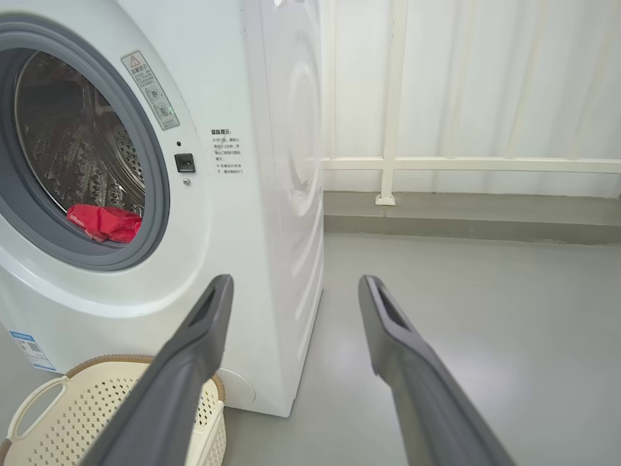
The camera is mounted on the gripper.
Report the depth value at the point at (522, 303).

0.836 meters

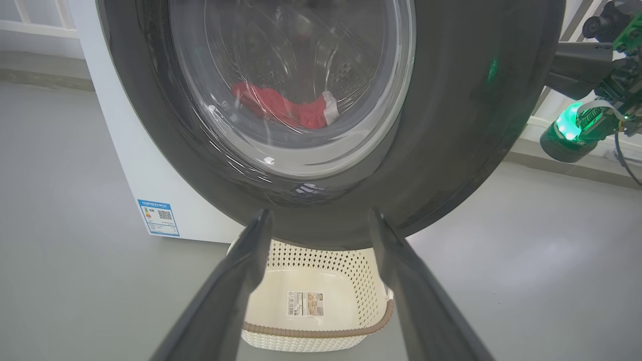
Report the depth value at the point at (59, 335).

0.410 meters

